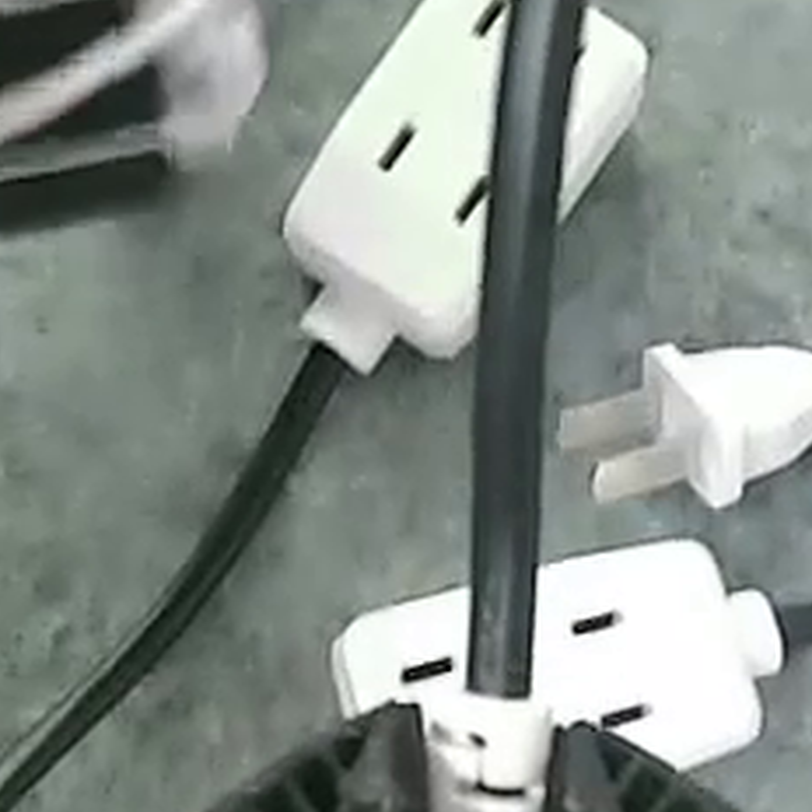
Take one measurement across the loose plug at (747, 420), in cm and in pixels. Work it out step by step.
Real span ≈ 1.9 cm
Opposite edges: (744, 347), (750, 480)
Span in the image = √((750 − 744)² + (480 − 347)²) = 133 px
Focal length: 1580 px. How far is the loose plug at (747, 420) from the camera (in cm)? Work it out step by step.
Depth = focal length × real span ÷ span in the image = 1580 × 1.9 ÷ 133 = 22.6 cm
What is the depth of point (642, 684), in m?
0.193
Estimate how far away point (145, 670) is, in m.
0.211
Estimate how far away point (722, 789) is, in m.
0.217
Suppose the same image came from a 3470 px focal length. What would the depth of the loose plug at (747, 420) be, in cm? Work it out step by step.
Depth = focal length × real span ÷ span in the image = 3470 × 1.9 ÷ 133 = 49.6 cm
